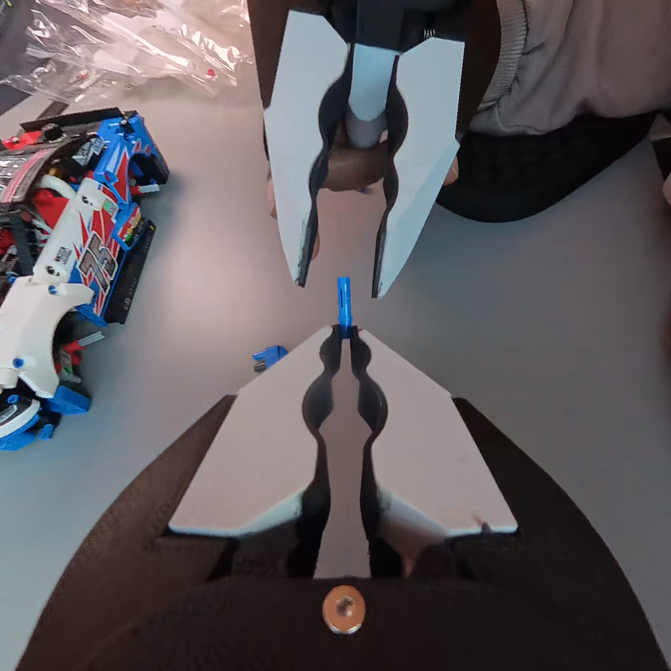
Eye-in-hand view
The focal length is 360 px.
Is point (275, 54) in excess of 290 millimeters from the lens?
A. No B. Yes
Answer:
A
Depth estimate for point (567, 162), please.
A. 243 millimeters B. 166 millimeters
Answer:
A
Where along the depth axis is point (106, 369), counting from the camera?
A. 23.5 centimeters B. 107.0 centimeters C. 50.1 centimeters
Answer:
A
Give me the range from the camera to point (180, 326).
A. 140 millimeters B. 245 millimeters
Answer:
B
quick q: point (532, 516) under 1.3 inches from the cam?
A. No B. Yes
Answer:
A
